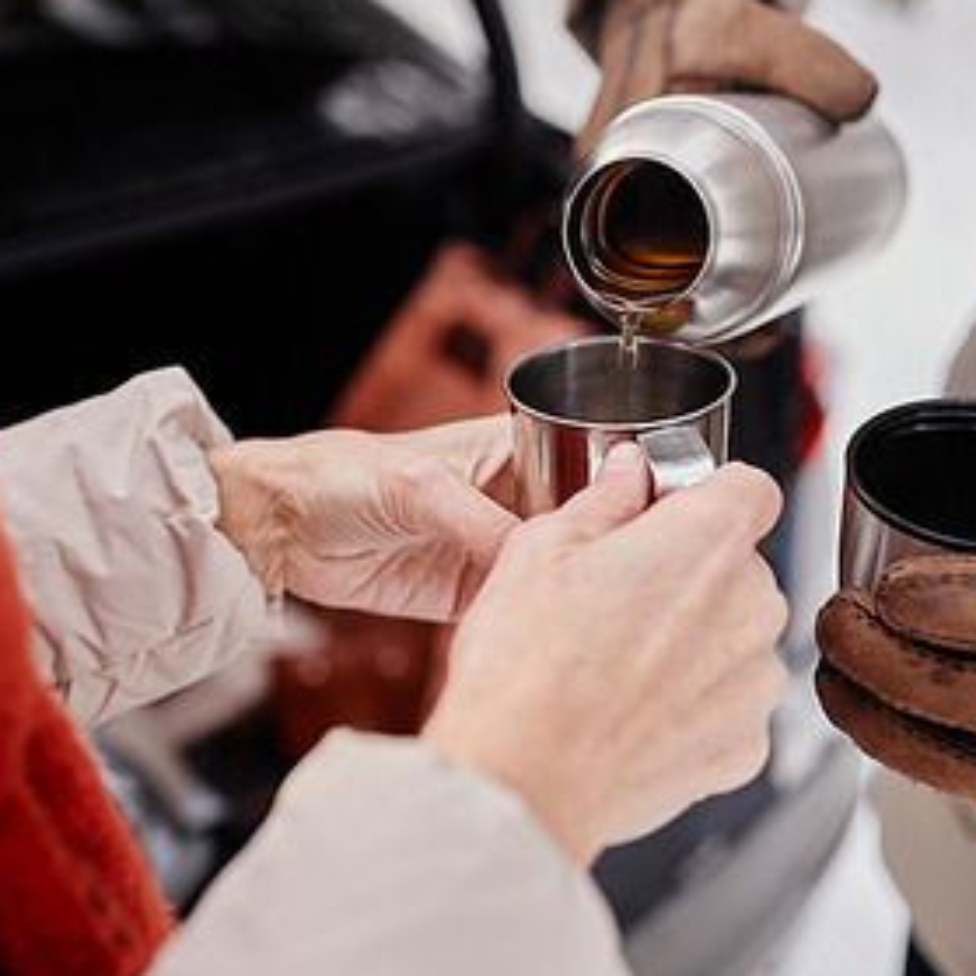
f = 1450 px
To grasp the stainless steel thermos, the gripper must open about 8 cm.
